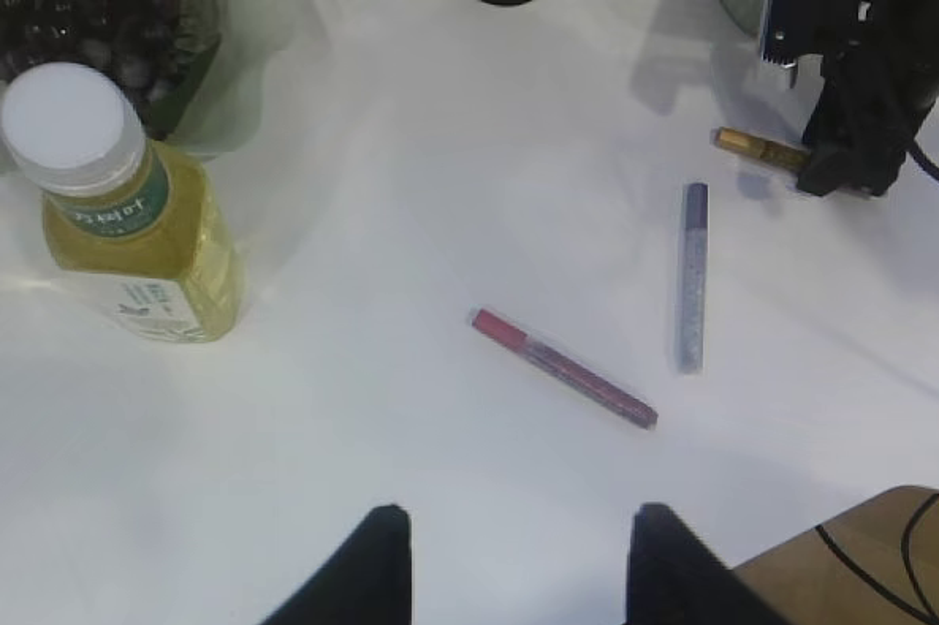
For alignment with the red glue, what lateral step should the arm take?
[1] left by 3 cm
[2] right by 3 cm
[2] right by 3 cm

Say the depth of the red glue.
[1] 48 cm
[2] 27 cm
[1] 48 cm

